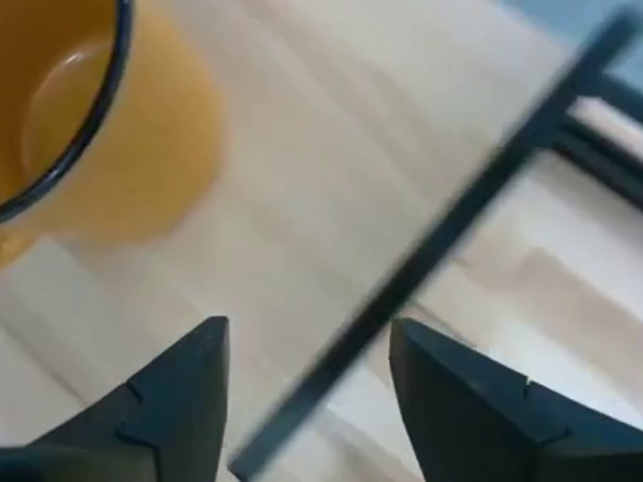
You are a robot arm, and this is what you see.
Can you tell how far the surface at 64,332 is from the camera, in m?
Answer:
About 0.377m from the camera.
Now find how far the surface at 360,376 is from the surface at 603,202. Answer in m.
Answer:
It comes to 0.189m.
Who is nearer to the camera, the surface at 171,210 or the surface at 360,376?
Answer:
The surface at 171,210, by the look of it.
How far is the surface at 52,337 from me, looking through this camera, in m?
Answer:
Depth: 0.378m.
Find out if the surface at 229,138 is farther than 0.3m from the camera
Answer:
no
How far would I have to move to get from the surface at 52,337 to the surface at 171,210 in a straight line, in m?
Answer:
0.248m or so.
